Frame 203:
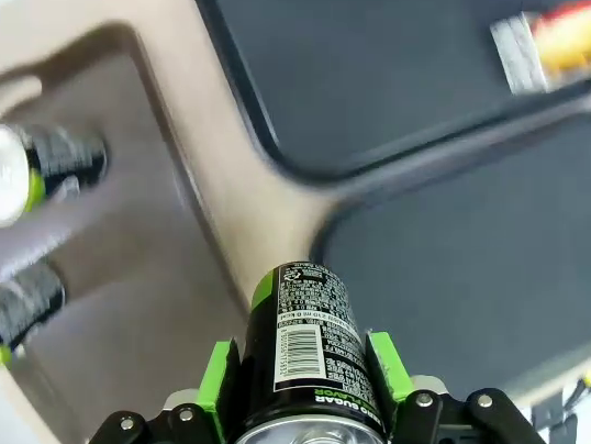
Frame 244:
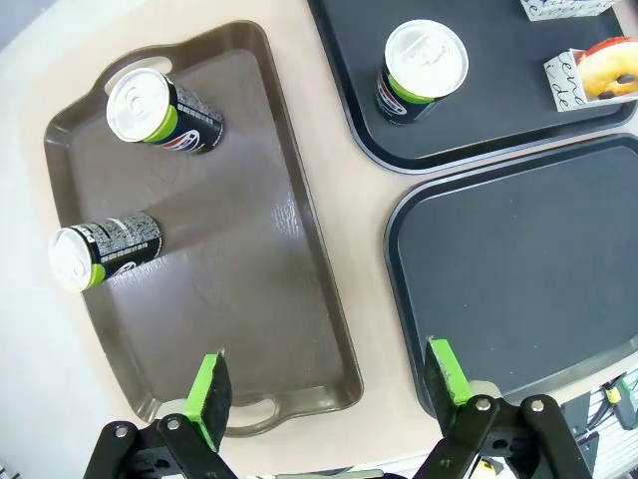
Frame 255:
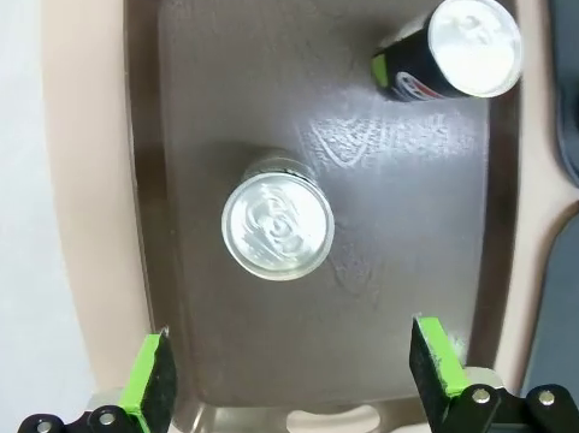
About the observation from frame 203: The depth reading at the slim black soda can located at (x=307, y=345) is 0.117 m.
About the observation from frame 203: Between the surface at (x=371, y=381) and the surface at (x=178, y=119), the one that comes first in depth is the surface at (x=371, y=381).
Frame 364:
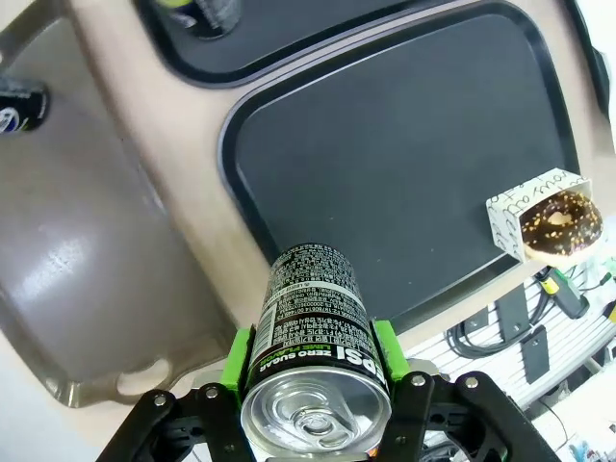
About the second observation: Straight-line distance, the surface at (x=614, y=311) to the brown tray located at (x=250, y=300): 0.420 m.
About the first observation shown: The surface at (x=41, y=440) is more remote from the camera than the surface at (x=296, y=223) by 0.069 m.
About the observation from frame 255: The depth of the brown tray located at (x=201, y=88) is 0.295 m.
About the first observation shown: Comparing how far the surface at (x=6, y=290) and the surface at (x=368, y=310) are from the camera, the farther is the surface at (x=368, y=310).
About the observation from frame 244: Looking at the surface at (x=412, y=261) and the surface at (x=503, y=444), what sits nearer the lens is the surface at (x=503, y=444).
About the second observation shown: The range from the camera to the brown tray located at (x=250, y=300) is 0.351 m.
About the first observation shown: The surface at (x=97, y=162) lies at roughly 0.269 m from the camera.
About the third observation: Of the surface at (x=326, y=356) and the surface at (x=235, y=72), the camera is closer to the surface at (x=235, y=72).
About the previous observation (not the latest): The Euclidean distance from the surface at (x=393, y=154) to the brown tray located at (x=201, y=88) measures 0.147 m.
